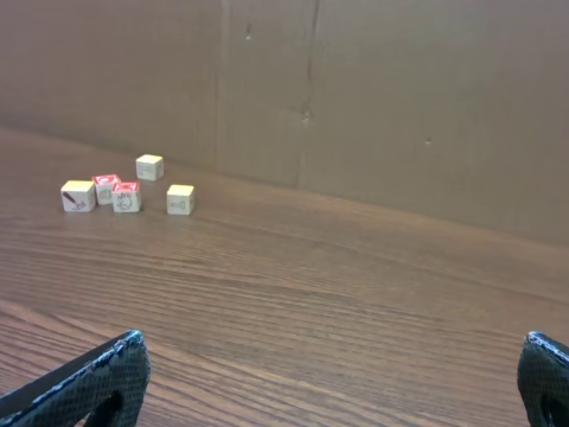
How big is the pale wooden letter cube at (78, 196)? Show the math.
Real size ≈ 4.0 cm
Endpoints: (78, 180), (78, 211)
Size in pixels = 211 − 180 = 31 px
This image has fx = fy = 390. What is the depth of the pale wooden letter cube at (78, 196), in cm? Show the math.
Distance from the camera = focal length × real size / size in pixels = 390 × 4.0 / 31 = 50.3 cm
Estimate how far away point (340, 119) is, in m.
0.589
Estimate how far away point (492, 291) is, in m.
0.457
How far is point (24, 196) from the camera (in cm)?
50.7
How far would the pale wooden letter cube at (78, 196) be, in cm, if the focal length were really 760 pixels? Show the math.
Distance from the camera = focal length × real size / size in pixels = 760 × 4.0 / 31 = 98.1 cm
